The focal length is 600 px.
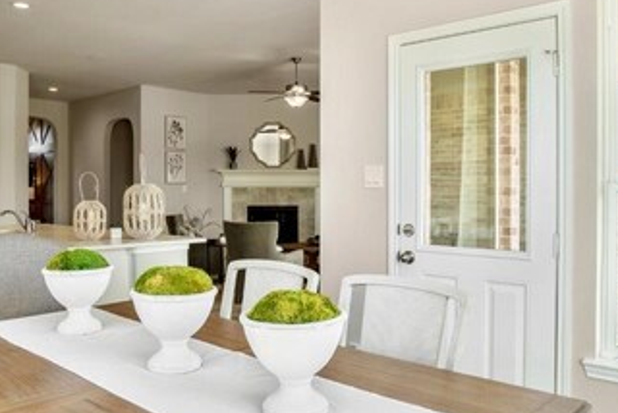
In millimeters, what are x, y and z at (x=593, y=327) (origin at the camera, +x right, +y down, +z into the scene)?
(1102, 466, 2351)

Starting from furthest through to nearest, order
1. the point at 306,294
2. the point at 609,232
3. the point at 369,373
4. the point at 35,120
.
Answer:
the point at 35,120 → the point at 609,232 → the point at 369,373 → the point at 306,294

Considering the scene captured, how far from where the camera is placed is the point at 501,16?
256 centimetres

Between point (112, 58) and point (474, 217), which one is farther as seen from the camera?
point (112, 58)

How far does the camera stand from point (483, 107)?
8.89 ft

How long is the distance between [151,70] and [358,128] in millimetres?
5368

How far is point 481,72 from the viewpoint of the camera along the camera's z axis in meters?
2.70

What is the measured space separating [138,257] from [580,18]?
323 centimetres

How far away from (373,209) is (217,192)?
6707 mm

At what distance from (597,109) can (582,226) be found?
459 mm

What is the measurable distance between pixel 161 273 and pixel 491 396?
2.75 feet

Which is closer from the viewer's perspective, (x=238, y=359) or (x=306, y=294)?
(x=306, y=294)

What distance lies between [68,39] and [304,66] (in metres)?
2.79

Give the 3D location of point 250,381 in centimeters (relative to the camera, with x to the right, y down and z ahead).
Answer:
(-14, 42, 144)

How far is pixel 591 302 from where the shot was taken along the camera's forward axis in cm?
235

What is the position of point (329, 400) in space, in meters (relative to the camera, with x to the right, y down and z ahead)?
(0.04, 0.42, 1.32)

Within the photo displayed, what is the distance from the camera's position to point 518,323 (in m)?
2.55

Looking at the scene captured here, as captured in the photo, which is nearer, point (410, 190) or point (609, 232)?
point (609, 232)

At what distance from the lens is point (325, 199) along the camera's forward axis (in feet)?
10.7

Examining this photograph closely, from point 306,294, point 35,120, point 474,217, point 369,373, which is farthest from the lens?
point 35,120

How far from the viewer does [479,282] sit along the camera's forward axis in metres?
2.69

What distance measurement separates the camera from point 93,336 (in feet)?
6.10

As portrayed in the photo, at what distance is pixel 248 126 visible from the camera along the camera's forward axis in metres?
9.63
